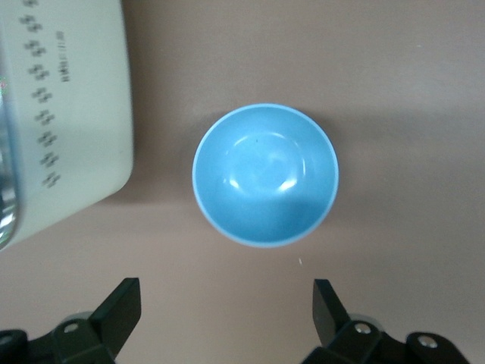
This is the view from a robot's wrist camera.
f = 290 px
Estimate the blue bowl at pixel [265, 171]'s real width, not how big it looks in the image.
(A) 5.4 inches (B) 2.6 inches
A
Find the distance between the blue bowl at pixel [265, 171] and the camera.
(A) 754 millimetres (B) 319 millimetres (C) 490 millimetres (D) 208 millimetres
B
